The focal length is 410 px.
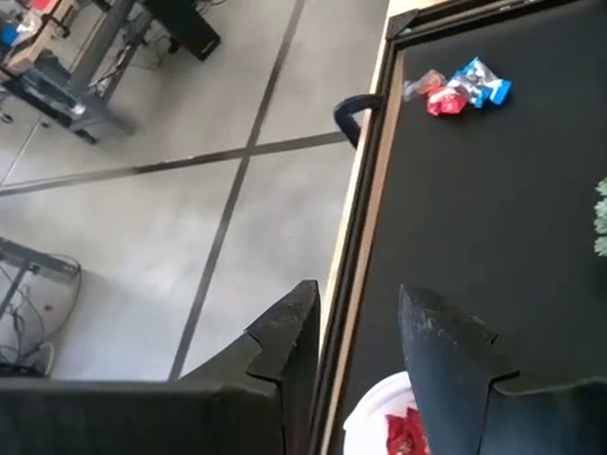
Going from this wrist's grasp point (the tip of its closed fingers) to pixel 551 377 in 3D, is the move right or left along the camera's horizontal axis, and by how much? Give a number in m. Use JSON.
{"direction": "right", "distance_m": 0.021}

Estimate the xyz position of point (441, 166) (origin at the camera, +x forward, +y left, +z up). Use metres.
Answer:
(0.604, -0.208, 0.092)

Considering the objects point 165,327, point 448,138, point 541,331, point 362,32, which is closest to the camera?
point 541,331

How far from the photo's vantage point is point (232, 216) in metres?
2.228

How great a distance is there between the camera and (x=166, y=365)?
6.517 feet

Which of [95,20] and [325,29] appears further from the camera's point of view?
[95,20]

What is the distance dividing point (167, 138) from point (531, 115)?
2854 millimetres

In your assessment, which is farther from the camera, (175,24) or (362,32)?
(175,24)

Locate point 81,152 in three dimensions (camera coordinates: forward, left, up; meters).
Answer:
(3.776, 1.988, 0.677)

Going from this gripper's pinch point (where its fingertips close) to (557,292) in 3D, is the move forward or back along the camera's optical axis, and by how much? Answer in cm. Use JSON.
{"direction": "forward", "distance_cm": 33.5}

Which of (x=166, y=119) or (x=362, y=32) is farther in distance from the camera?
(x=166, y=119)

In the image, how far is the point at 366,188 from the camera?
657 mm

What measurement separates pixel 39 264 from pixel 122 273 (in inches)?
24.97

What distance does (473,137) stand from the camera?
594 millimetres

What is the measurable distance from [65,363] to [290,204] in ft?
5.485

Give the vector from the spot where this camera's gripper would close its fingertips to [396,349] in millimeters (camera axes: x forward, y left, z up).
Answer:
(413, -104, -138)

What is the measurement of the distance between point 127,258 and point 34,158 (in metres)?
2.595

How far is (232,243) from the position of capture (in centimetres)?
213.0

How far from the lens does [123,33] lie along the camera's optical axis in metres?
3.500

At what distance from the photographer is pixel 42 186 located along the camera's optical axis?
392.1 centimetres

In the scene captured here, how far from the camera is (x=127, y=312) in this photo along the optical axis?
2352 millimetres

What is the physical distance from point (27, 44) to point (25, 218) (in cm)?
160.4

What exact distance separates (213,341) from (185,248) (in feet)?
2.131

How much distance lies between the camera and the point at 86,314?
8.436 ft

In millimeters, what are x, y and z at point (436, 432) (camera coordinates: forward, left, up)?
(79, -26, -41)

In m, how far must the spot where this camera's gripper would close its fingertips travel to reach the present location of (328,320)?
0.490

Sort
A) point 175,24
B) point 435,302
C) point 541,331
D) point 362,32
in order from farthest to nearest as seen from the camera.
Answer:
point 175,24 → point 362,32 → point 541,331 → point 435,302
